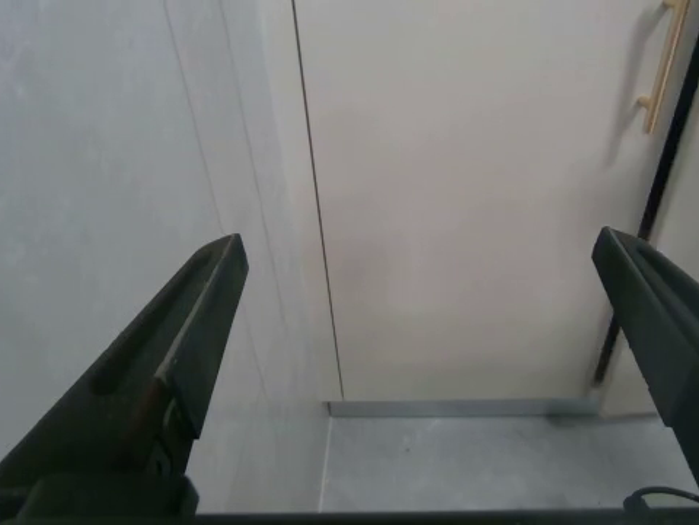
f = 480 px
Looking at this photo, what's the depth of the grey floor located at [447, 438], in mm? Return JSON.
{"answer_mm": 824}
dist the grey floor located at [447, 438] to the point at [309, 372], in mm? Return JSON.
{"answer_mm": 315}
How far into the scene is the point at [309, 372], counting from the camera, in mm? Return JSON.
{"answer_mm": 675}
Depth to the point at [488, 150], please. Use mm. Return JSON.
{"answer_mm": 521}
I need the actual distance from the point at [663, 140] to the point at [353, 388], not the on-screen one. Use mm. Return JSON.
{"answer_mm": 547}
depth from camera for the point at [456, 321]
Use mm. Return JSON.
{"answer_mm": 666}
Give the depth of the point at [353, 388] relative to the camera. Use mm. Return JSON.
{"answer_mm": 758}
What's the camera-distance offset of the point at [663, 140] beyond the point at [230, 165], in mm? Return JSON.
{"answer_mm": 153}
